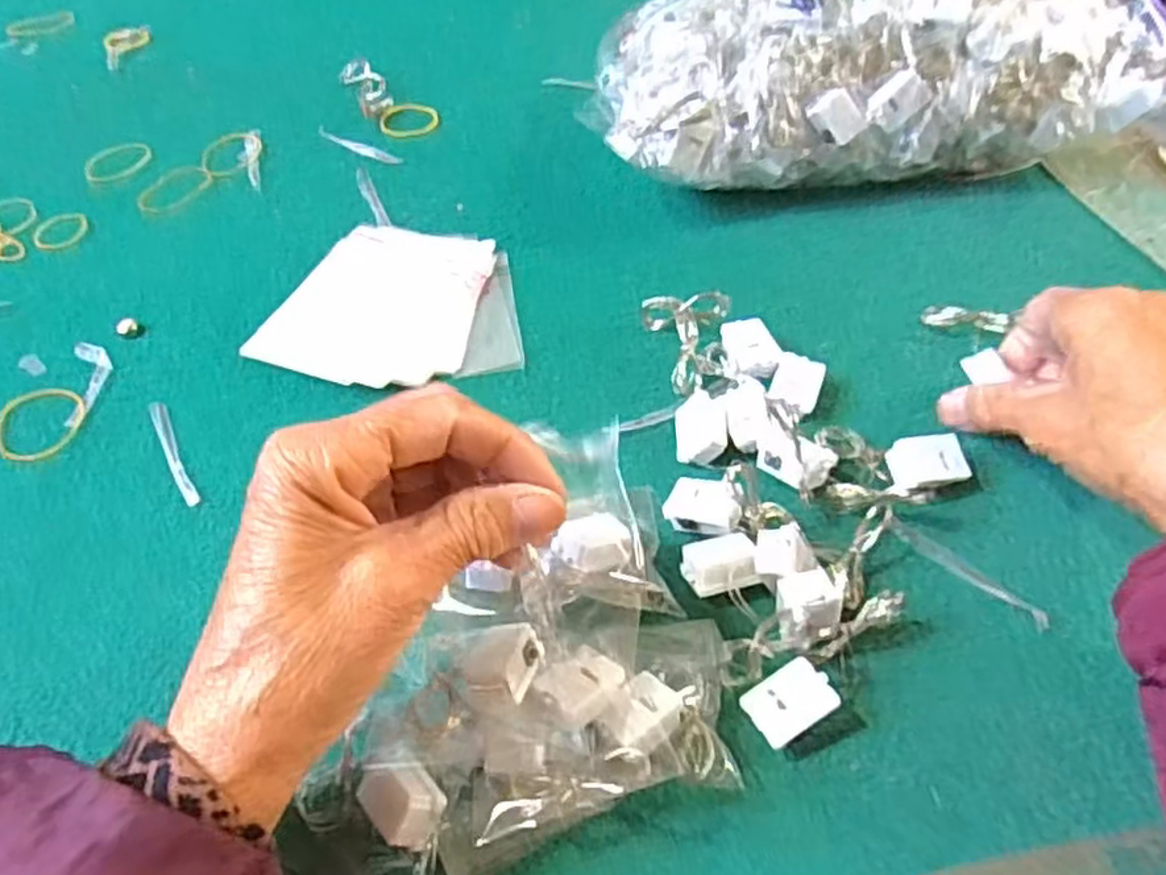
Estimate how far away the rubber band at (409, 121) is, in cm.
54.3
